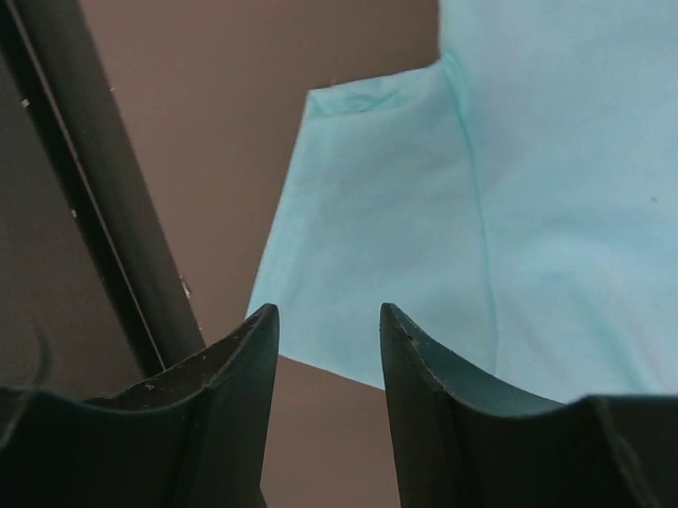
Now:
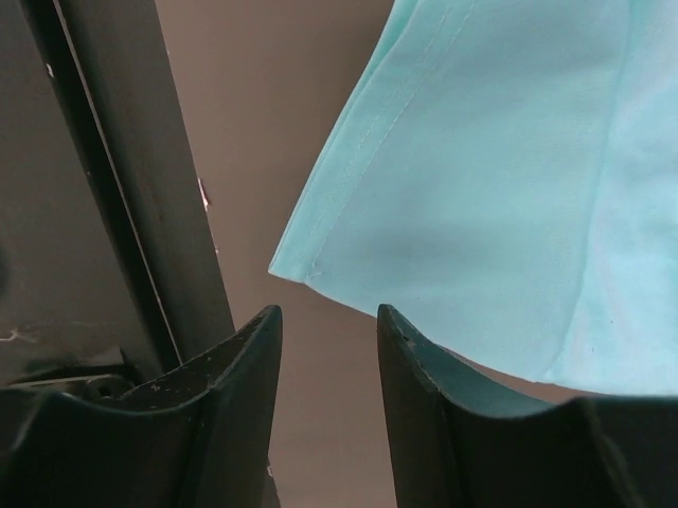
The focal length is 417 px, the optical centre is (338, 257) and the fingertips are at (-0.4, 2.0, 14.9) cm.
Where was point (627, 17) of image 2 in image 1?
[459, 132]
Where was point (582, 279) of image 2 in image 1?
[497, 330]
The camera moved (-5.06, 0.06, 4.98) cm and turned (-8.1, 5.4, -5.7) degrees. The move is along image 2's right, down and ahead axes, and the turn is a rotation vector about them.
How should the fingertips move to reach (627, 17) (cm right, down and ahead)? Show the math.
Match in image 1: (459, 132)
Lens distortion: small
Without the rotation = (459, 132) rotated by (8.1, -5.4, 5.7) degrees = (438, 80)
Parallax in x = 438 - 627 = -189 px
Pixels from centre = 438 - 338 = 100 px
Depth = (focal length * move right - pixels from centre * move ahead) / parallax = (417 * (-5.06) - 100 * 4.98) / (-189) = (-2110.02 - 498) / (-189) = -2608.02 / (-189) = 13.8 cm
Right of the camera ≈ 9.7 cm
Down from the camera ≈ -8.1 cm
From the fingertips = (right, down, depth) - fingertips = (9.7, -8.1, 13.8) - (-0.4, 2.0, 14.9) = (10.1, -10.1, -1.1) cm
Is that point where the fingertips would close? no
